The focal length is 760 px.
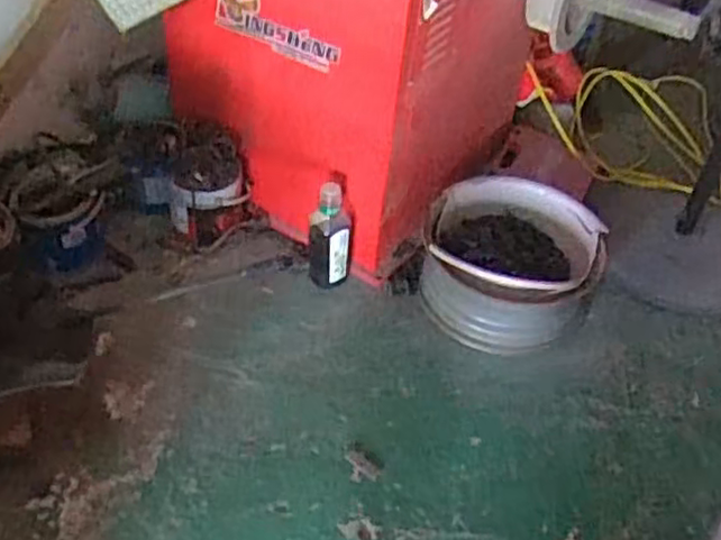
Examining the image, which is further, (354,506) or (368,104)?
(368,104)

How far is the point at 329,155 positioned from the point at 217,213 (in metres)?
0.316

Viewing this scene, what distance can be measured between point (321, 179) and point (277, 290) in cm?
24.5

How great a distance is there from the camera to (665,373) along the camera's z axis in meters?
1.469

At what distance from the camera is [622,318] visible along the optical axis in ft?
5.095

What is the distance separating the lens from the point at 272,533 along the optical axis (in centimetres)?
119.4

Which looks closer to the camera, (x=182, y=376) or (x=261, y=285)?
(x=182, y=376)

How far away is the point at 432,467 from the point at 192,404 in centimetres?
44.1

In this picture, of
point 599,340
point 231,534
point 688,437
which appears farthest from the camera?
point 599,340

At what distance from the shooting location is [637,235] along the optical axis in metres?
1.687

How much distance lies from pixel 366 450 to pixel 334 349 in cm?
23.2

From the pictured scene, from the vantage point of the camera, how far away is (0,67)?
1383 millimetres

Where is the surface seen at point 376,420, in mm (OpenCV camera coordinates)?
(28, 267, 1360)

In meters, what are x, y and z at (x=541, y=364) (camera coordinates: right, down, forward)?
(0.342, 0.177, 1.451)

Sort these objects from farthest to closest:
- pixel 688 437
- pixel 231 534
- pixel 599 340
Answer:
1. pixel 599 340
2. pixel 688 437
3. pixel 231 534

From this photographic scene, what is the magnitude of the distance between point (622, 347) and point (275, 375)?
67.6 centimetres

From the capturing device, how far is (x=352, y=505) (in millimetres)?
1232

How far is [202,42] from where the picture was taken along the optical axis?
148.6cm

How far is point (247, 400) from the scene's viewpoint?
1385 millimetres

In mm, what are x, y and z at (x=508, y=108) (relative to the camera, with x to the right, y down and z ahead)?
(340, -374, 1743)

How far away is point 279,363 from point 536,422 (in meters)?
0.482

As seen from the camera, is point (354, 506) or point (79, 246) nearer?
point (354, 506)

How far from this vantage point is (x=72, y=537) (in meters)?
1.184
